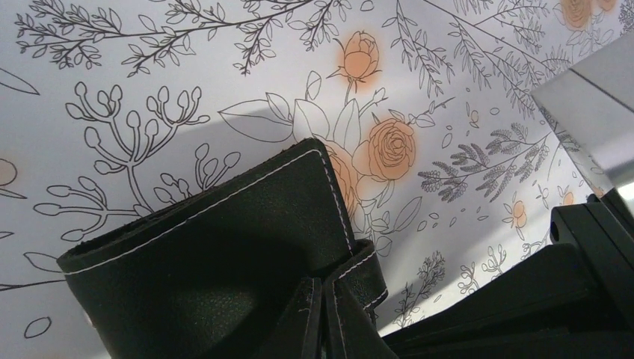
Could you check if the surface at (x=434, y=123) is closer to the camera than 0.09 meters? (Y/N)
N

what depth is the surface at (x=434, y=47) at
About 0.145 meters

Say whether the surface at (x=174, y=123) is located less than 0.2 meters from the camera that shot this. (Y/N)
Y

